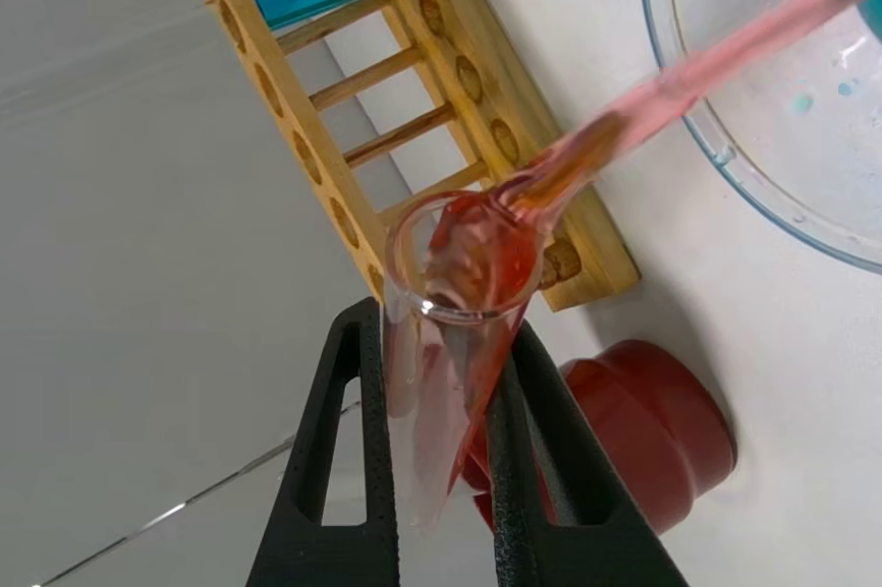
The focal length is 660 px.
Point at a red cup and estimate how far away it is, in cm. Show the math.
Position in the image: (655, 419)
Edges: (609, 348), (701, 493)
Size in the image = sqrt((701 - 609)^2 + (493 - 348)^2) = 172 px
True size ≈ 6.7 cm
Distance = focal length * true size / size in the image = 660 * 6.7 / 172 = 25.7 cm
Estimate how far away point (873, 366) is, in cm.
17.3
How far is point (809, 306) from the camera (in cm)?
18.3
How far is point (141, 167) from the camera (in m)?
0.453
